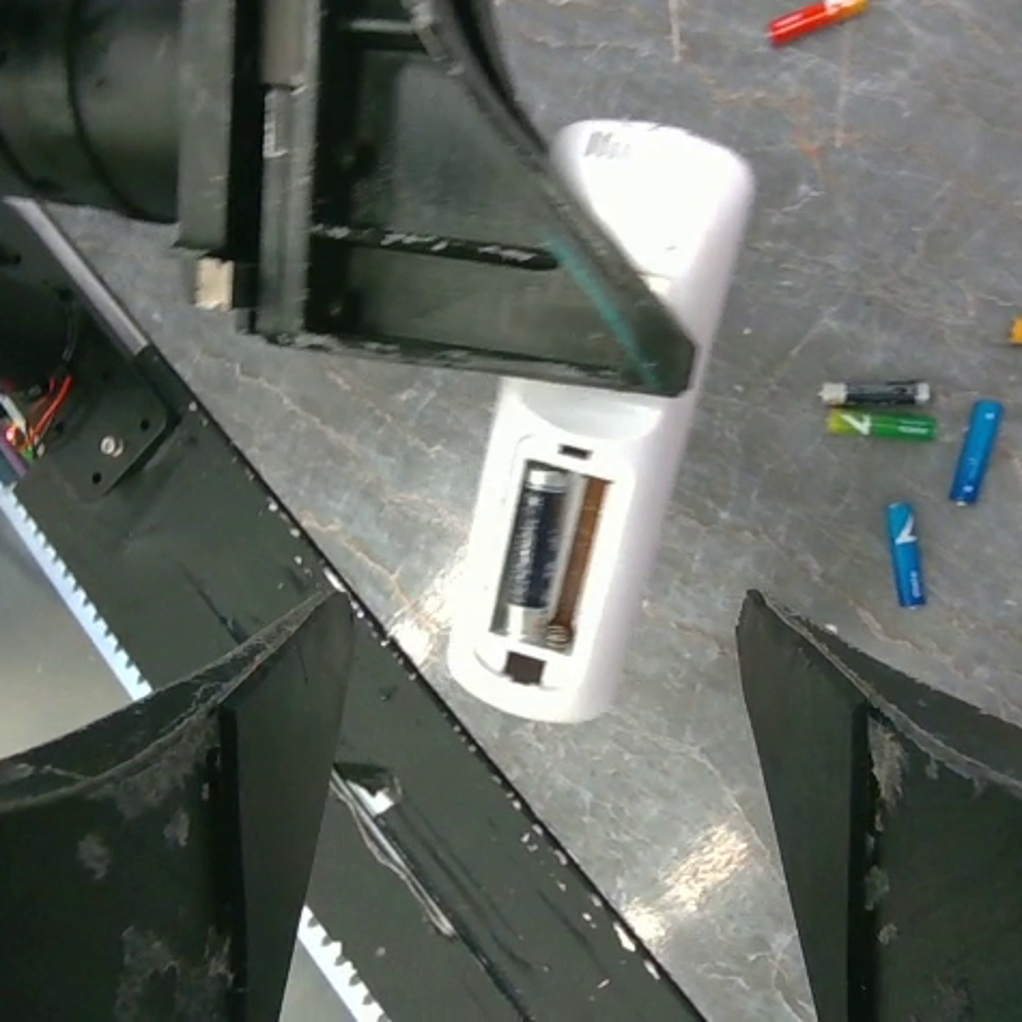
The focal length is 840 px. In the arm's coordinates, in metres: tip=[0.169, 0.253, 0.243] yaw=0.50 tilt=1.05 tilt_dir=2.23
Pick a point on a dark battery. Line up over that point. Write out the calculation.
Dark battery: at (541, 517)
Where the gripper would land: (601, 613)
Offset right in the picture ~ -0.011 m
Offset up in the picture ~ 0.022 m
Picture right, in the arm's axes = (cos(yaw), sin(yaw)) = (cos(0.50), sin(0.50)) = (0.878, 0.479)
Picture up, in the arm's axes = (-sin(yaw), cos(yaw)) = (-0.479, 0.878)
Move = offset right * picture right + offset up * picture up = -0.011 * (0.878, 0.479) + 0.022 * (-0.479, 0.878) = (-0.020, 0.014) m
New position = tip + move = (0.169, 0.253) + (-0.020, 0.014) = (0.149, 0.267) m
Distance to move = sqrt((-0.020)**2 + 0.014**2) = 0.024 m
Lined up before the move (within 0.02 m)? 0.024 >= 0.02, so no
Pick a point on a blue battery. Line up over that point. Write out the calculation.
Blue battery: at (984, 420)
Where the gripper would land: (601, 613)
Offset right in the picture ~ 0.125 m
Offset up in the picture ~ 0.078 m
Picture right, in the arm's axes = (cos(yaw), sin(yaw)) = (cos(0.50), sin(0.50)) = (0.878, 0.479)
Picture up, in the arm's axes = (-sin(yaw), cos(yaw)) = (-0.479, 0.878)
Move = offset right * picture right + offset up * picture up = 0.125 * (0.878, 0.479) + 0.078 * (-0.479, 0.878) = (0.072, 0.128) m
New position = tip + move = (0.169, 0.253) + (0.072, 0.128) = (0.241, 0.381) m
Distance to move = sqrt(0.072**2 + 0.128**2) = 0.147 m
Lined up before the move (within 0.02 m)? 0.147 >= 0.02, so no
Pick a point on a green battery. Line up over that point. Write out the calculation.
Green battery: at (846, 420)
Where the gripper would land: (601, 613)
Offset right in the picture ~ 0.071 m
Offset up in the picture ~ 0.082 m
Picture right, in the arm's axes = (cos(yaw), sin(yaw)) = (cos(0.50), sin(0.50)) = (0.878, 0.479)
Picture up, in the arm's axes = (-sin(yaw), cos(yaw)) = (-0.479, 0.878)
Move = offset right * picture right + offset up * picture up = 0.071 * (0.878, 0.479) + 0.082 * (-0.479, 0.878) = (0.023, 0.106) m
New position = tip + move = (0.169, 0.253) + (0.023, 0.106) = (0.192, 0.359) m
Distance to move = sqrt(0.023**2 + 0.106**2) = 0.108 m
Lined up before the move (within 0.02 m)? 0.108 >= 0.02, so no
